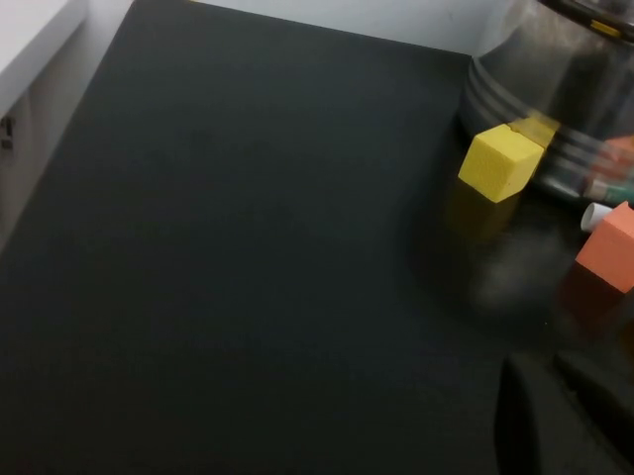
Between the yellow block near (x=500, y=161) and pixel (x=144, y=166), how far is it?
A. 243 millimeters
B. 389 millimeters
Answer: A. 243 millimeters
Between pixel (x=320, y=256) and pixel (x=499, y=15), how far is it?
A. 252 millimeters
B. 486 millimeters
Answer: A. 252 millimeters
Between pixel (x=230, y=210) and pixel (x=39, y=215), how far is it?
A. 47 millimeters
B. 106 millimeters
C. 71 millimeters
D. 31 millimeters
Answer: B. 106 millimeters
